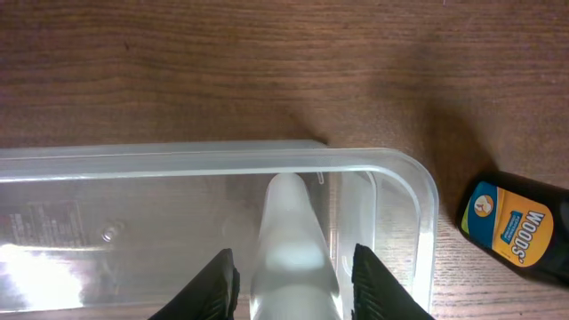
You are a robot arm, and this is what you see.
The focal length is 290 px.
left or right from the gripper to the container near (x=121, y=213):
left
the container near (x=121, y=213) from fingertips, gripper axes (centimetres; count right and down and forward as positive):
[-11, 4, 9]
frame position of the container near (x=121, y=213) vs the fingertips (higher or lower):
higher
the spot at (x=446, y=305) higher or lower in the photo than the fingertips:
lower
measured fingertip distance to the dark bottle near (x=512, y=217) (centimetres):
14
